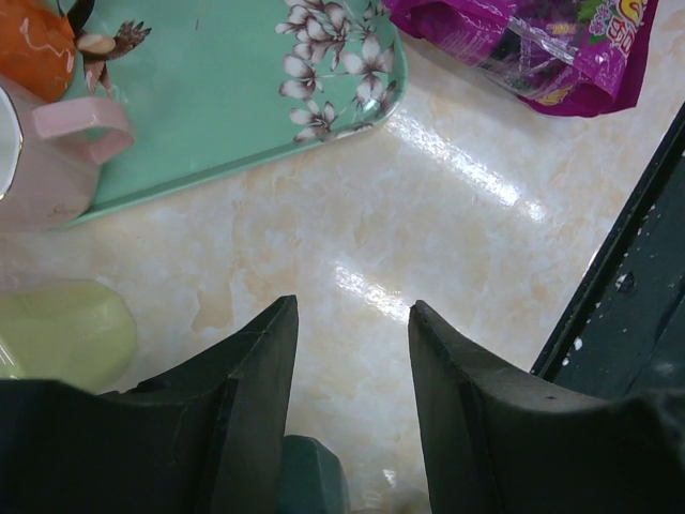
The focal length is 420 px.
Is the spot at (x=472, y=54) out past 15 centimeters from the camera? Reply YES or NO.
YES
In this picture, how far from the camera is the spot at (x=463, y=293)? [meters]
0.331 meters
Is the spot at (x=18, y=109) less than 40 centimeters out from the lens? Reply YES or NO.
YES
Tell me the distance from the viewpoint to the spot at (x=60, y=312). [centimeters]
23.4 centimeters
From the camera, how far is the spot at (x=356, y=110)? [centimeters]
31.2 centimeters
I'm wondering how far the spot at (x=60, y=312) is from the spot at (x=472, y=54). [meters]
0.304 meters
